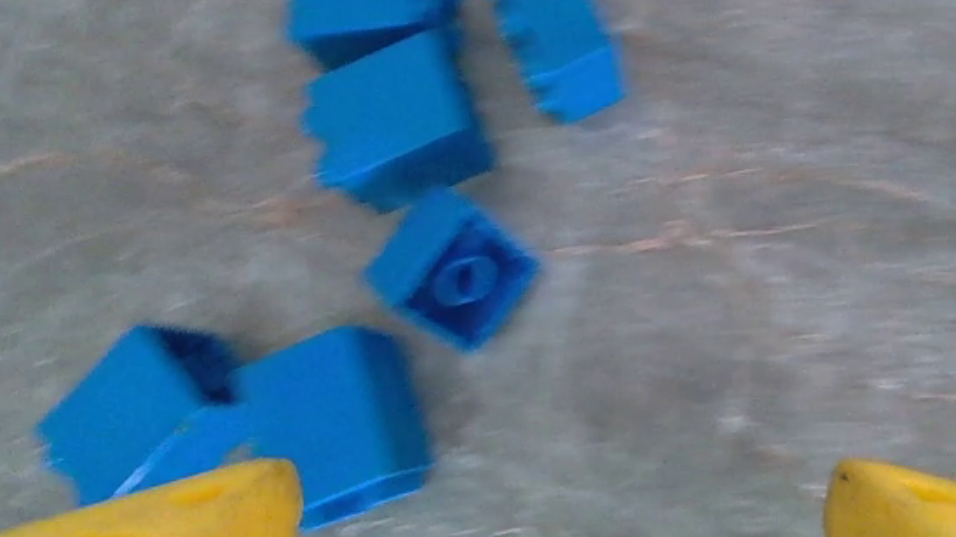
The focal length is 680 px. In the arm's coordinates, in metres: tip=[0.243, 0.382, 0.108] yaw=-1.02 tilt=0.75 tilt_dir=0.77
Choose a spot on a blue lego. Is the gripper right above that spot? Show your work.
Blue lego: pixel (337, 419)
Where the gripper would land: (630, 461)
Offset right in the image ≈ -0.066 m
Offset up in the image ≈ 0.010 m
Image right, in the arm's axes = (cos(yaw), sin(yaw)) = (cos(-1.02), sin(-1.02)) = (0.523, -0.852)
Image up, in the arm's axes = (-sin(yaw), cos(yaw)) = (0.852, 0.523)
Move = offset right × image right + offset up × image up = -0.066 × (0.523, -0.852) + 0.010 × (0.852, 0.523) = (-0.026, 0.061) m
Goal = tip + move = (0.243, 0.382) + (-0.026, 0.061) = (0.217, 0.443) m
Length of the move = √((-0.026)² + 0.061²) = 0.066 m
Lined up (within 0.02 m)? 0.066 ≥ 0.02, so no
